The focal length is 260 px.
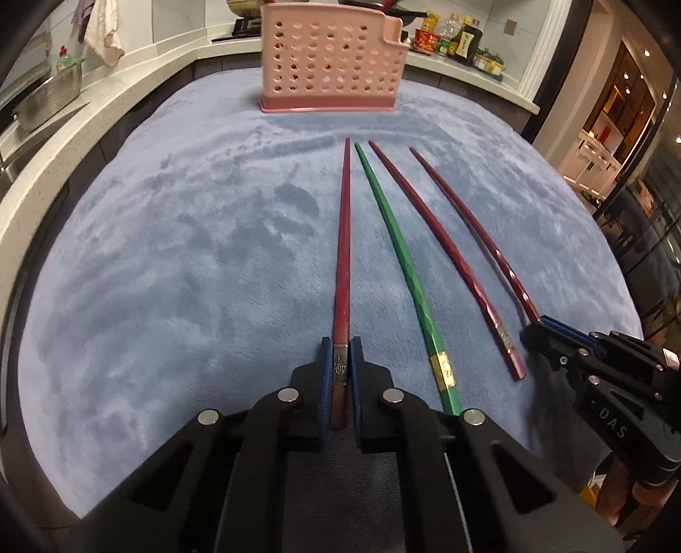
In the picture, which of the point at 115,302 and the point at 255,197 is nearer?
the point at 115,302

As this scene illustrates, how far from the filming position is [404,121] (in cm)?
28.9

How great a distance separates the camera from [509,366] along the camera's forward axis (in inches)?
5.17

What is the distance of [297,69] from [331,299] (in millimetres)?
270

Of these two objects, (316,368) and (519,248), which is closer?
(316,368)

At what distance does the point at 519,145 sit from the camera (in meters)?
0.34

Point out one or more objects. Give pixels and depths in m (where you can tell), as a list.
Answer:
- metal colander (51,96)
- dark red chopstick (441,235): 0.178 m
- green chopstick (398,251): 0.166 m
- blue cloth (170,255): 0.140 m
- pink perforated holder (330,59): 0.227 m

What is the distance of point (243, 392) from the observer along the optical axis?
110 mm

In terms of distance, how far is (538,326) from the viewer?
0.435 ft

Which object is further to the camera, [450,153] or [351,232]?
[450,153]

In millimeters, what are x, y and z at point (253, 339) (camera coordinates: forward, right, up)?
(125, -44, -32)

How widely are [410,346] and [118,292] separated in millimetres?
181

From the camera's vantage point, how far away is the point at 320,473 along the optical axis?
0.10 metres

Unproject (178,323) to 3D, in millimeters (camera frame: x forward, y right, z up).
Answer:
(122, -88, -26)

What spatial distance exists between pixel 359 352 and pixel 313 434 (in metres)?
0.05

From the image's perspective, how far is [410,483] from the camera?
4.5 centimetres

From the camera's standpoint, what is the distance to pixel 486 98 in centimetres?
72.7

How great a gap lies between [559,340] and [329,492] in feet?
0.51
